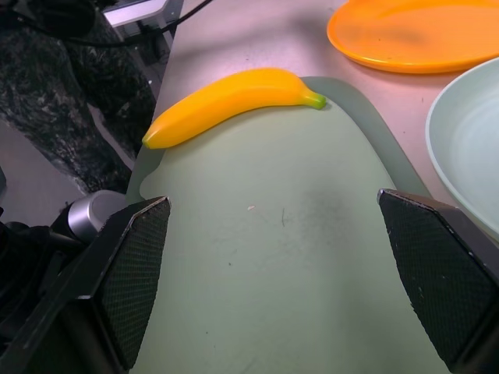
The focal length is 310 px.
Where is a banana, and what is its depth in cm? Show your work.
Location: (248, 89)
Opposite edges: (153, 122), (304, 84)
Span in the image = sqrt((304 - 153)^2 + (122 - 84)^2) = 156 px
Real span ≈ 13.0 cm
Distance from the camera = focal length * real span / span in the image = 310 * 13.0 / 156 = 25.8 cm
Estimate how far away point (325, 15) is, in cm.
38.0
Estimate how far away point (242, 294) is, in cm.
17.5
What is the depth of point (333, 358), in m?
0.14
